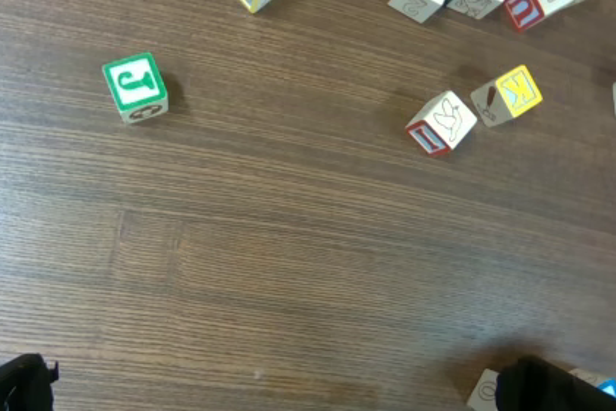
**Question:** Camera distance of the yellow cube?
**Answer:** approx. 0.333 metres

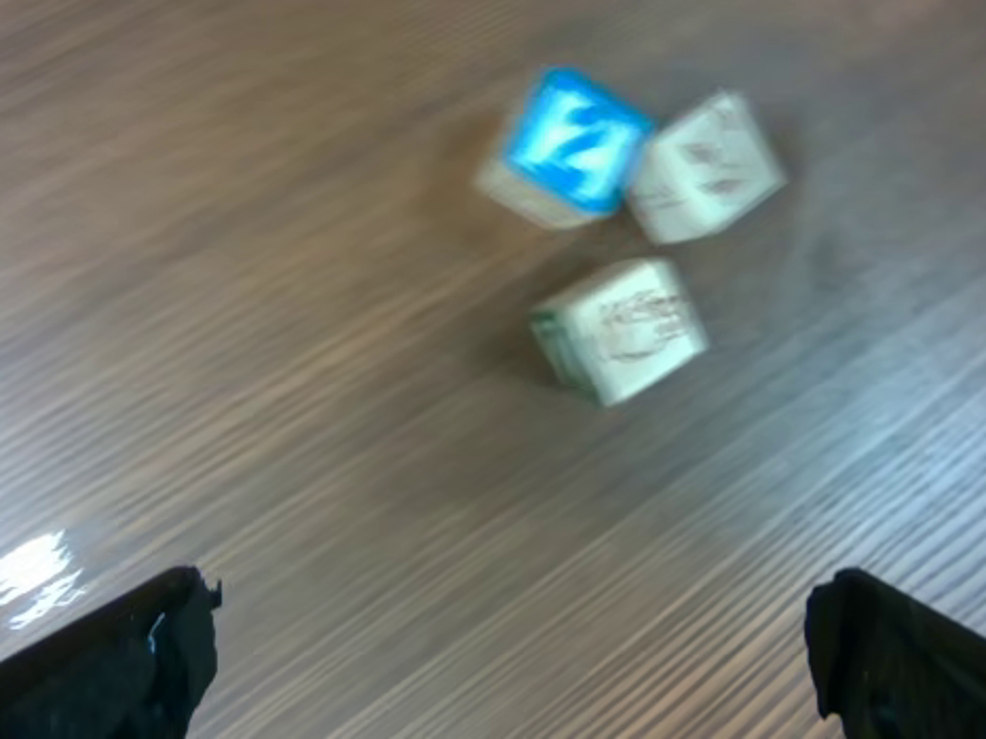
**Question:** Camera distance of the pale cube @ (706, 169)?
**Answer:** approx. 0.185 metres

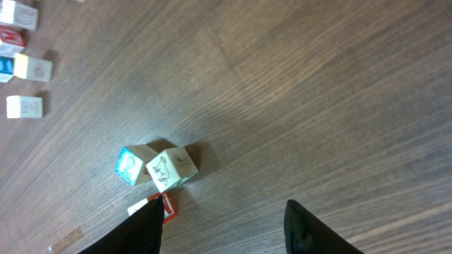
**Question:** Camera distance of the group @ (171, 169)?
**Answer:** approx. 0.200 metres

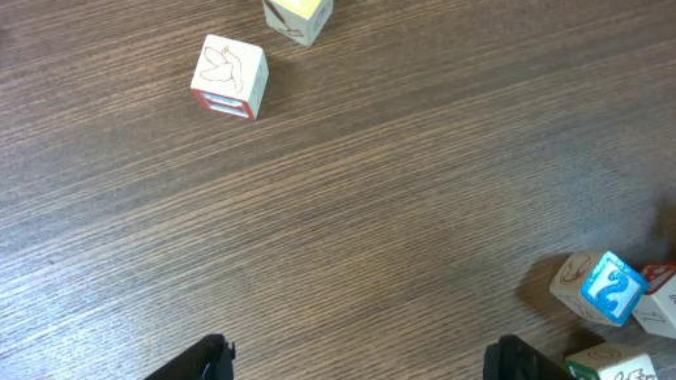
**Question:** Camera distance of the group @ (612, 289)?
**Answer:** approx. 0.218 metres

